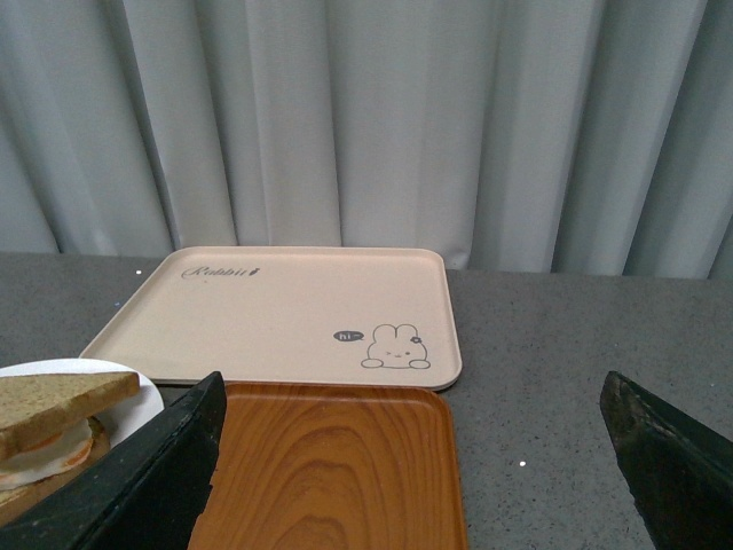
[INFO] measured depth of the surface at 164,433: 7.6 cm
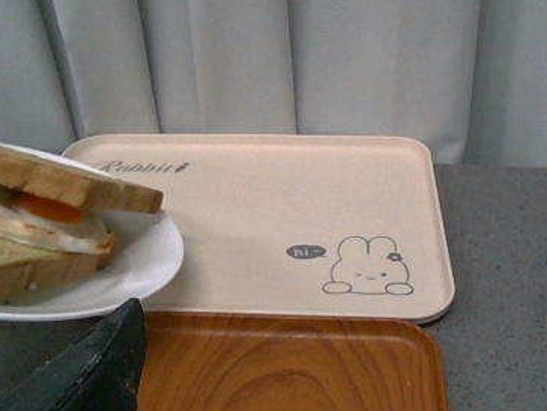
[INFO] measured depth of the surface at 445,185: 56.8 cm
